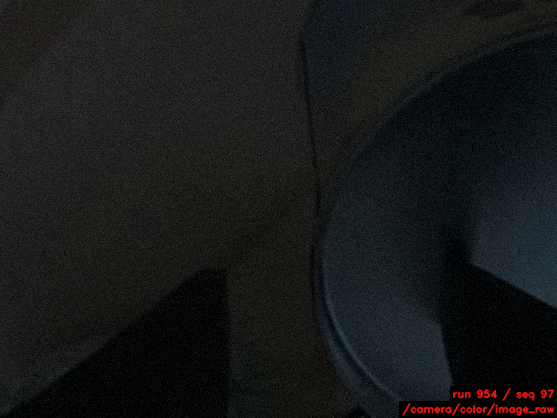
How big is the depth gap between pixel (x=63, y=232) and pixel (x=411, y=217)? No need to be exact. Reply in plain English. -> Pixel (x=63, y=232) is farther by 11 cm.
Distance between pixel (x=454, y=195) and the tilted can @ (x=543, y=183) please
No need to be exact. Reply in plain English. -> Approximately 1 cm.
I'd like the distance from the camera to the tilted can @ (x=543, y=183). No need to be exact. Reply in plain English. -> Estimated at 10 cm.
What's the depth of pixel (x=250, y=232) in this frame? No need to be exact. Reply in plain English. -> About 21 cm.
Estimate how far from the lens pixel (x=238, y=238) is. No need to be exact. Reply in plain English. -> It's roughly 21 cm from the lens.
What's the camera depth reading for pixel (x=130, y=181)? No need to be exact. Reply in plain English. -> Looks like 21 cm.
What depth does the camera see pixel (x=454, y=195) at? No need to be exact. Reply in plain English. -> It's 10 cm away.
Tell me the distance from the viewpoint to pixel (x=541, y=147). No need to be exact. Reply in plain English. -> Approximately 10 cm.
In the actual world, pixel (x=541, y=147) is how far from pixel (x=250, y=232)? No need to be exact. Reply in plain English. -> It comes to 12 cm.
